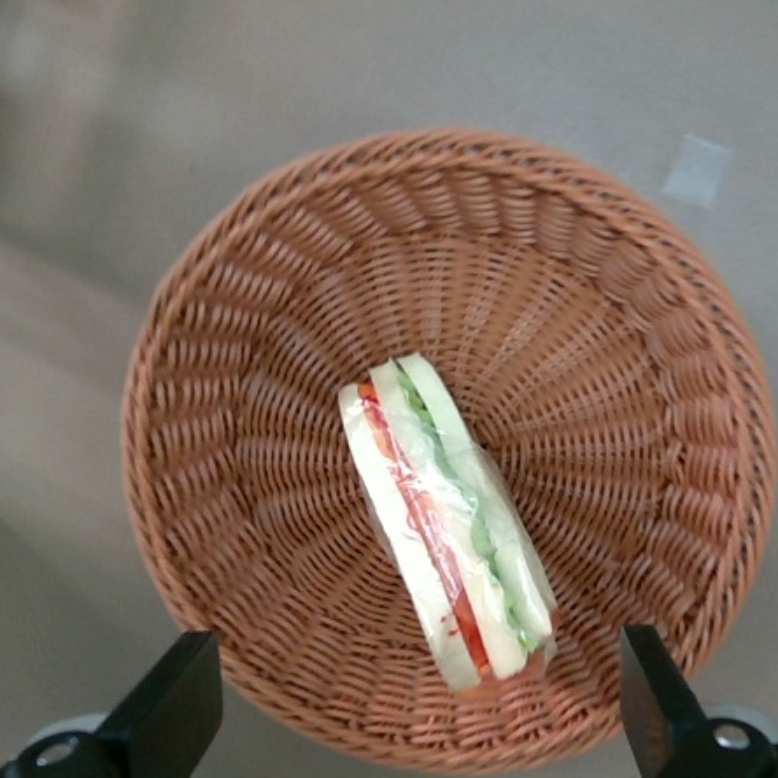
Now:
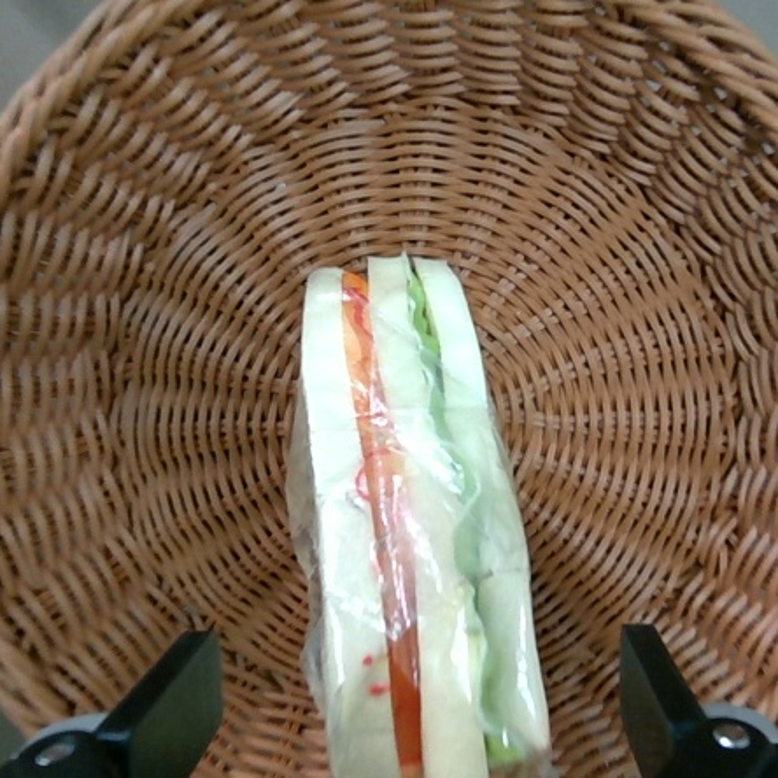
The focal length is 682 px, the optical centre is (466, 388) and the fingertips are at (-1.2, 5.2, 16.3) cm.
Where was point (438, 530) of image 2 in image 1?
[460, 535]
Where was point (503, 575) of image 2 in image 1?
[504, 547]
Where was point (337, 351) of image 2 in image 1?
[370, 444]
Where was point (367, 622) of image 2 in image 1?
[436, 600]
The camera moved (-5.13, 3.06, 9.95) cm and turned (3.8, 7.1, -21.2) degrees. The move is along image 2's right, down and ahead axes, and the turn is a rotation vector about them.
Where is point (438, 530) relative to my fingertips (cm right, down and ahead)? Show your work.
In image 1: (460, 535)
Lens distortion: small
Corrected for the turn = (460, 535) rotated by (-3.8, -7.1, 21.2) degrees = (313, 556)
Disparity in x = 313 - 438 = -125 px
Pixels from centre = 313 - 466 = -153 px
Depth = (focal length * move right - pixels from centre * move ahead) / disparity = (682 * (-5.13) - (-153) * 9.95) / (-125) = (-3498.66 - (-1522.35)) / (-125) = -1976.31 / (-125) = 15.8 cm
Right of the camera = (x - centre x) * depth / focal length = (438 - 466) * 15.8 / 682 = -0.6 cm
Down from the camera = (y - centre y) * depth / focal length = (530 - 388) * 15.8 / 682 = 3.3 cm
Offset = (right, down, depth) - fingertips = (-0.6, 3.3, 15.8) - (-1.2, 5.2, 16.3) = (0.6, -1.9, -0.5) cm
Would the fingertips close on that exact spot? no
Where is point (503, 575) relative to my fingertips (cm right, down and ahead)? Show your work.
In image 1: (504, 547)
Lens distortion: small
Corrected for the turn = (504, 547) rotated by (-3.8, -7.1, 21.2) degrees = (351, 583)
Disparity in x = 351 - 503 = -152 px
Pixels from centre = 351 - 466 = -115 px
Depth = (focal length * move right - pixels from centre * move ahead) / disparity = (682 * (-5.13) - (-115) * 9.95) / (-152) = (-3498.66 - (-1144.25)) / (-152) = -2354.41 / (-152) = 15.5 cm
Right of the camera = (x - centre x) * depth / focal length = (503 - 466) * 15.5 / 682 = 0.8 cm
Down from the camera = (y - centre y) * depth / focal length = (575 - 388) * 15.5 / 682 = 4.2 cm
Offset = (right, down, depth) - fingertips = (0.8, 4.2, 15.5) - (-1.2, 5.2, 16.3) = (2.0, -1.0, -0.8) cm
Would the fingertips close on that exact spot? maybe
